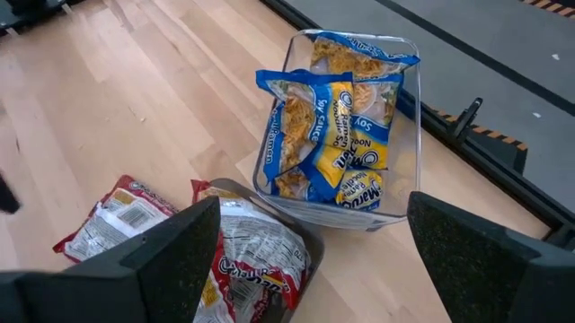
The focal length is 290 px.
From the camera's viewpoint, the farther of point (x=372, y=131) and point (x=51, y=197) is point (x=51, y=197).
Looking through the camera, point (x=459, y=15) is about 178.1 cm away.
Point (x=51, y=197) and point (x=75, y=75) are 23.2 cm apart.
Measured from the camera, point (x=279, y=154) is 28.3 cm away.
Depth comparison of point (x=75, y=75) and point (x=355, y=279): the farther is point (x=75, y=75).
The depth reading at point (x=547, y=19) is 170.8 cm.
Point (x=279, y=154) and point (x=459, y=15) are 204.6 cm apart.
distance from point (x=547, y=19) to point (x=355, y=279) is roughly 223.3 cm
